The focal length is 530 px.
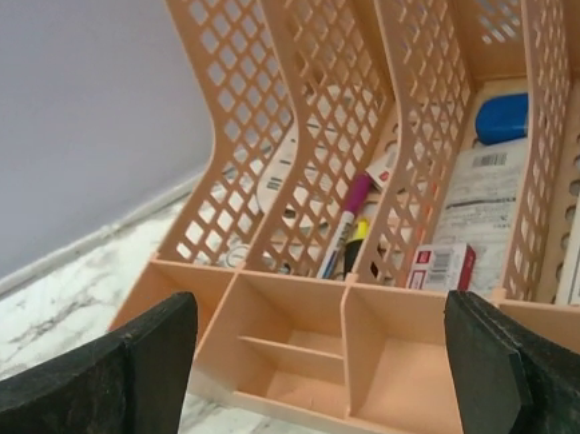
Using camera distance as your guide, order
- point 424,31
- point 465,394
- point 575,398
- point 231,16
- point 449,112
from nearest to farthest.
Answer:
point 575,398, point 465,394, point 424,31, point 449,112, point 231,16

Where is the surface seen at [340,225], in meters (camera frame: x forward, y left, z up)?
(0.417, -0.040, -0.007)

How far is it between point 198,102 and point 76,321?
0.246 metres

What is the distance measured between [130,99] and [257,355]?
12.22 inches

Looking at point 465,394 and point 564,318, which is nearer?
point 465,394

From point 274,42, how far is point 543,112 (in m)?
0.175

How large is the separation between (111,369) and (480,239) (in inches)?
11.65

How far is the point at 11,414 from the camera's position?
71 millimetres

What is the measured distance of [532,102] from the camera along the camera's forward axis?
0.281 m

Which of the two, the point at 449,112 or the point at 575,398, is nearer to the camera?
the point at 575,398

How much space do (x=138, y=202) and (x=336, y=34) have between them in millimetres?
312

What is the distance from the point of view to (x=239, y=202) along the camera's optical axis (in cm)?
48.1

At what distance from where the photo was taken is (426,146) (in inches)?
14.30

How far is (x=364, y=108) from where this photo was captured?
45.0 cm

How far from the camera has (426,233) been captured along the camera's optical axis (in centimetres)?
36.8

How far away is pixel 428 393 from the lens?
0.289 m

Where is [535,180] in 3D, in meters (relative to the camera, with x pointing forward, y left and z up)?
(0.300, -0.146, 0.022)

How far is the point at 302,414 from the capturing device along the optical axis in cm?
30.8

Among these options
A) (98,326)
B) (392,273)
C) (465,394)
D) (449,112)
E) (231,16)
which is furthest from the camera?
(98,326)

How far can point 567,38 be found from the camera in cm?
38.1

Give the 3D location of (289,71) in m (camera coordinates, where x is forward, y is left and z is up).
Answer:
(0.364, 0.000, 0.099)

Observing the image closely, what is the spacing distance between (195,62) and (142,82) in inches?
5.66

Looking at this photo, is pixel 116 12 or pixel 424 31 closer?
pixel 424 31
